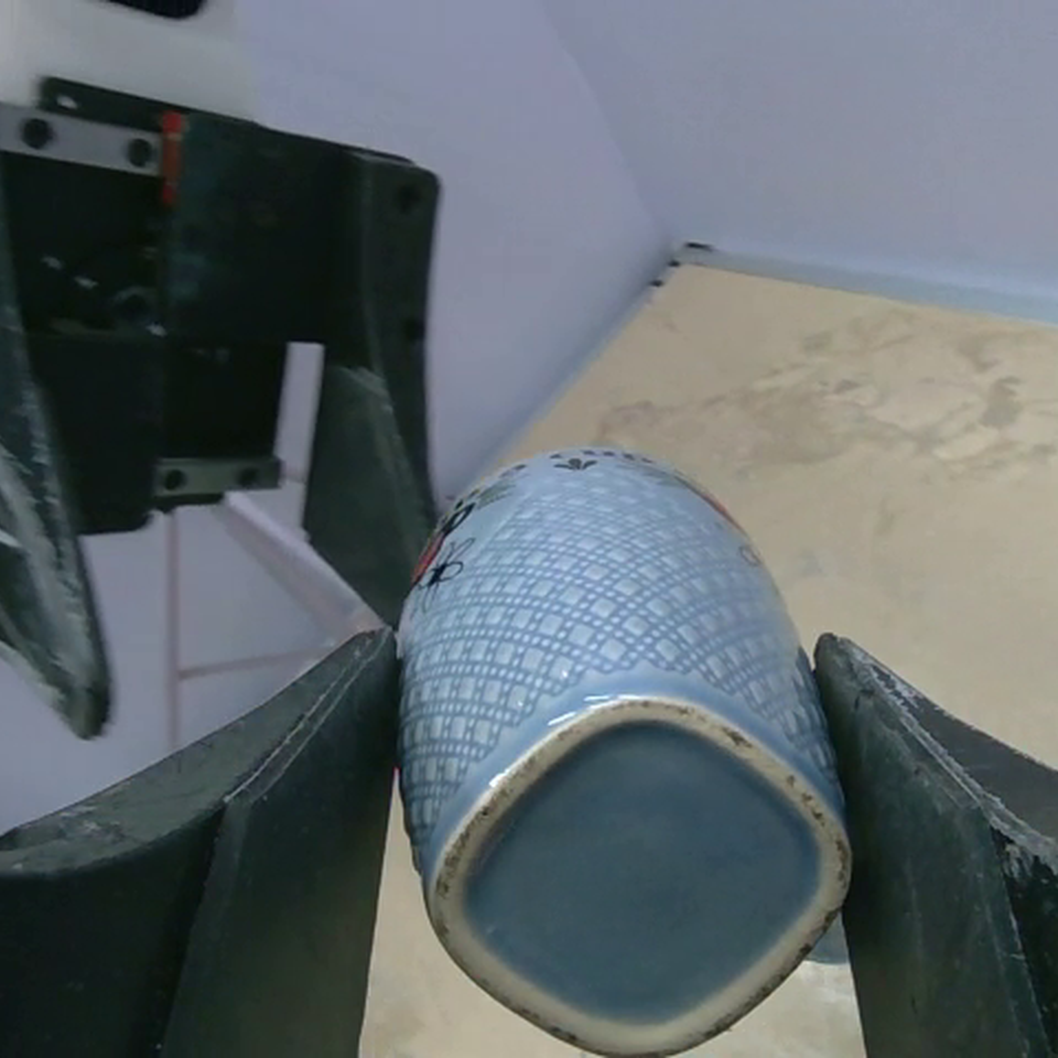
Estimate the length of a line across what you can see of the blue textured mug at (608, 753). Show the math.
True span: about 5.1 cm
Edges: (403, 800), (818, 705)
Apparent span = sqrt((818 - 403)^2 + (800 - 705)^2) = 426 px
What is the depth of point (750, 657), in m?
0.113
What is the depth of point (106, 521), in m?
0.231
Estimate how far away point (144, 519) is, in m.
0.237
